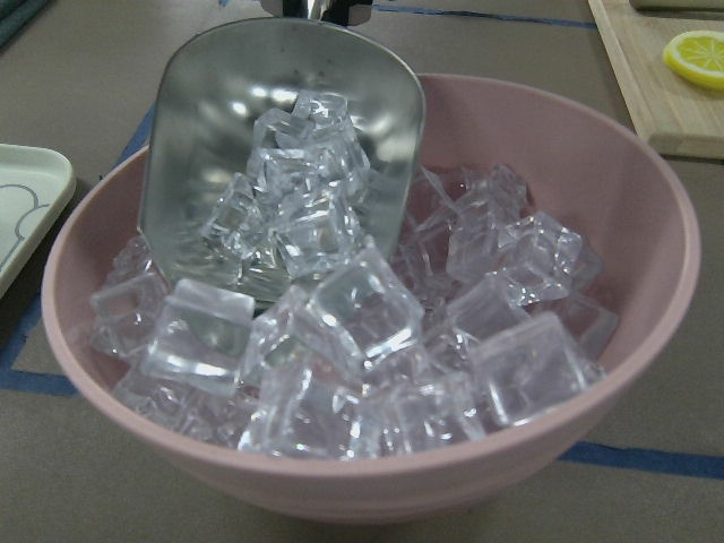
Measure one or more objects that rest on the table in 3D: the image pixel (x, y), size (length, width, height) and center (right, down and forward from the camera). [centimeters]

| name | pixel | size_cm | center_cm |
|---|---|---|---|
| pink bowl | [583, 167] | [19.8, 15.6, 11.6] | [0.7, 1.5, 19.9] |

